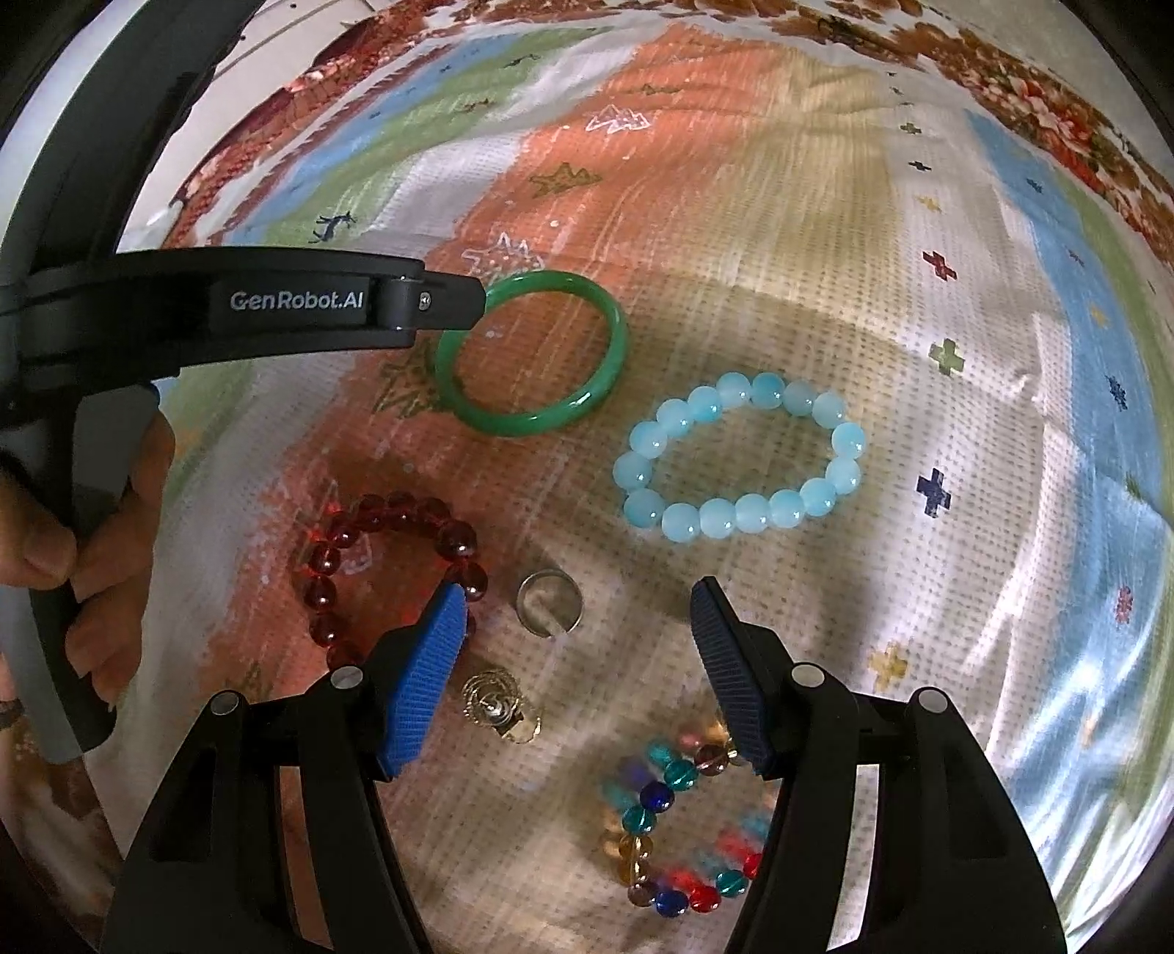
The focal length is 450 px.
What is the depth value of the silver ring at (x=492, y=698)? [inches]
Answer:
Somewhere near 4.7 in.
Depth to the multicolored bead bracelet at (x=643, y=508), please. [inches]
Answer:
Roughly 5.2 in from the viewpoint.
